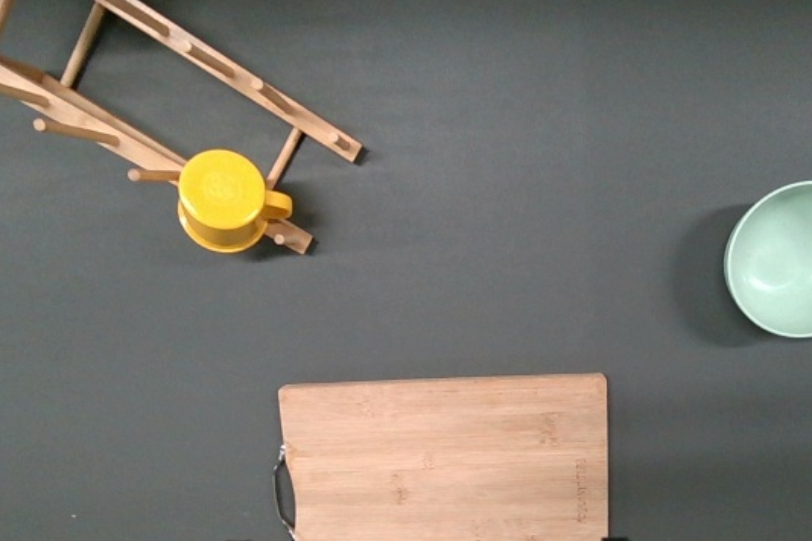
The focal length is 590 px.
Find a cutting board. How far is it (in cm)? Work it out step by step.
Pixel: (443, 488)
Endpoints: (293, 493), (605, 485)
Size in pixels = sqrt((605 - 293)^2 + (493 - 485)^2) = 312 px
Actual size: about 32.3 cm
Distance from the camera = focal length * actual size / size in pixels = 590 * 32.3 / 312 = 61.1 cm
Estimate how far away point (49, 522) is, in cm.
65.5
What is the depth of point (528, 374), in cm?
59.2
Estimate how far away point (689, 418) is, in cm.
59.1
